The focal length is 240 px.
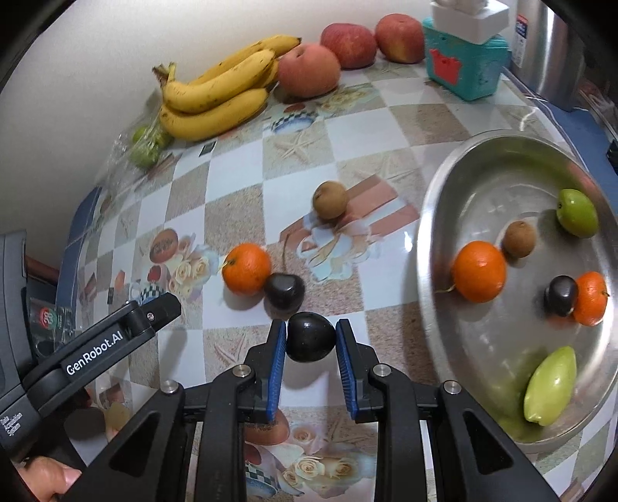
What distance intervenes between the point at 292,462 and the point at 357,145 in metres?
0.257

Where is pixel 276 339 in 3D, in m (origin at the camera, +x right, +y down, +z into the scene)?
(-0.014, 0.032, 0.100)

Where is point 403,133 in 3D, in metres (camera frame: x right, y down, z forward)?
(0.084, -0.116, 0.172)

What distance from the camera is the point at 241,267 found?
0.150m

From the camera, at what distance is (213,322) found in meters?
0.180

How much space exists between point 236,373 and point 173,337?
15.4cm

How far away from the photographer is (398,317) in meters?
0.139

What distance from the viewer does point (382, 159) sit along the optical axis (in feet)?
0.563

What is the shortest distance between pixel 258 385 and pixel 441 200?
135 mm

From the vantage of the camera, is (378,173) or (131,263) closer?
(378,173)

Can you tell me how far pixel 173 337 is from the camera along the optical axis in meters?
0.189

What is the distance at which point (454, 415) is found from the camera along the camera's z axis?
0.052m

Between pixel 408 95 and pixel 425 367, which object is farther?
pixel 408 95

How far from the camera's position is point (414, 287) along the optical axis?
0.141m

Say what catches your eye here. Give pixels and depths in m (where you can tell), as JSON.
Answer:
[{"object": "dark plum", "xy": [561, 296]}, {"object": "table", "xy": [247, 162], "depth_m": 0.213}, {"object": "teal box", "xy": [463, 65]}, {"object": "brown kiwi", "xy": [330, 200], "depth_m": 0.152}, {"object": "steel bowl", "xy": [436, 216], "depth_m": 0.120}, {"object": "pale green fruit", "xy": [550, 390]}]

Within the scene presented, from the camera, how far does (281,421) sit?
0.140 m

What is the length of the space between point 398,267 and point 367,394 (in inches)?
3.80

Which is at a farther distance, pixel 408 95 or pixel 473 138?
pixel 408 95
